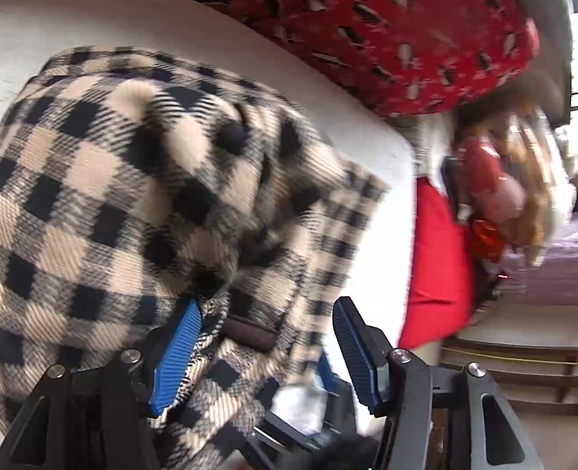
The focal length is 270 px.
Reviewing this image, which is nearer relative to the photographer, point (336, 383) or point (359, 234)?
point (336, 383)

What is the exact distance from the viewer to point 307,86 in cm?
31.5

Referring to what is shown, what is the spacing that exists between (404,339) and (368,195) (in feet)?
1.094

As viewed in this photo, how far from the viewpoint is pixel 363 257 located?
0.352 m

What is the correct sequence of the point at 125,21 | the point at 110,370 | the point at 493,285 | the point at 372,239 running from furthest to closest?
1. the point at 493,285
2. the point at 372,239
3. the point at 125,21
4. the point at 110,370

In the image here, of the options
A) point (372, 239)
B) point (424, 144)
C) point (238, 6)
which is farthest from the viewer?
point (424, 144)

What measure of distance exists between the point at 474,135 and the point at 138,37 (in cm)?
73.3

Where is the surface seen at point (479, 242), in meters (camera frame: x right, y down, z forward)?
(0.587, 0.023, 0.691)

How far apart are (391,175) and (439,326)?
1.325 feet

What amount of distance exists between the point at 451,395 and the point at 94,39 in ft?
1.071

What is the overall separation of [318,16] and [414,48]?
133 millimetres

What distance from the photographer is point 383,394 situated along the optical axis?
0.068 m

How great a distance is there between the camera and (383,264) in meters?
0.386

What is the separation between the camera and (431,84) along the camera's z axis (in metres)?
0.333

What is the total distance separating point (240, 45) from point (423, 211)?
17.84 inches

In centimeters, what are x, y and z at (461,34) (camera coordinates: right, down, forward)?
(22.6, -25.2, 22.4)

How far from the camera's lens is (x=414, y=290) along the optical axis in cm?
47.3

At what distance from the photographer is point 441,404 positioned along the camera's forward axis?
0.213 ft

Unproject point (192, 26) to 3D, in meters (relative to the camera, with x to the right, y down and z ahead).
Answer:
(-0.098, -0.223, 0.215)

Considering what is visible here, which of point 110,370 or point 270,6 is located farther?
point 270,6

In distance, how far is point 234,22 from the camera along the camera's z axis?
0.251 m

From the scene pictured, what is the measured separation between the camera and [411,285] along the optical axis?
46.5cm

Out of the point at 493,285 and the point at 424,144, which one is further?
the point at 493,285
